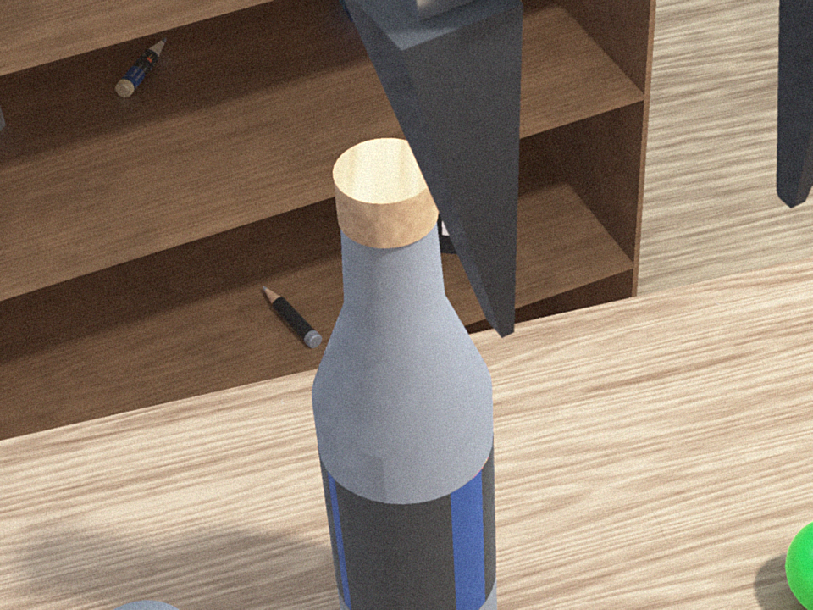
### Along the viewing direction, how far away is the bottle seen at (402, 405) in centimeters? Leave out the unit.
49.8

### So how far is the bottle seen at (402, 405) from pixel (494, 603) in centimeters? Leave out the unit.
13.2

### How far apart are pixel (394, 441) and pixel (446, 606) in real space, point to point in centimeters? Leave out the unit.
9.0

